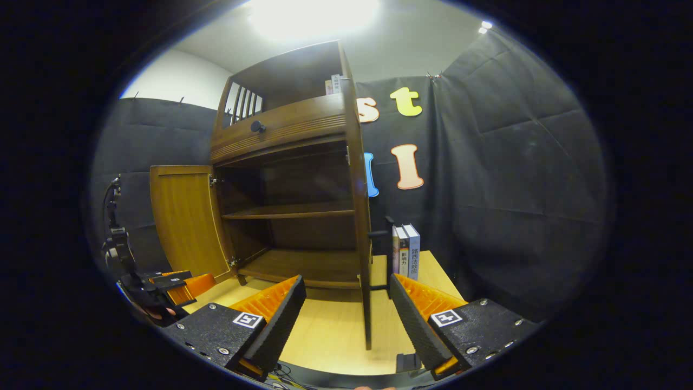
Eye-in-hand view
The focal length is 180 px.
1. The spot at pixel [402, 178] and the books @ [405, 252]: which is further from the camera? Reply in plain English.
Of the spot at pixel [402, 178] and the books @ [405, 252], the one with the larger depth is the spot at pixel [402, 178].
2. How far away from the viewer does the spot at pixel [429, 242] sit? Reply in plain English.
The camera sees the spot at pixel [429, 242] at a depth of 100.9 cm.
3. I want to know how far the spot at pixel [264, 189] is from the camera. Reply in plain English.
The scene depth at the spot at pixel [264, 189] is 84.7 cm.
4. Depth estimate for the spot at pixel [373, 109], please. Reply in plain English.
The distance from the camera to the spot at pixel [373, 109] is 102.0 cm.
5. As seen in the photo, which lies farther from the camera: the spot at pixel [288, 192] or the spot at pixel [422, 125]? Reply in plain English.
Of the two, the spot at pixel [288, 192] and the spot at pixel [422, 125], the farther is the spot at pixel [422, 125].
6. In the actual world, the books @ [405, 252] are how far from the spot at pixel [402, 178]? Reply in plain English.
The distance separating the books @ [405, 252] and the spot at pixel [402, 178] is roughly 62.5 cm.
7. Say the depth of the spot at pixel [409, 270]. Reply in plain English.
Relative to the camera, the spot at pixel [409, 270] sits at a depth of 52.0 cm.
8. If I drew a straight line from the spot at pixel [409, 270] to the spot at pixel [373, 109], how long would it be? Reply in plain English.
The distance of the spot at pixel [409, 270] from the spot at pixel [373, 109] is about 108.9 cm.
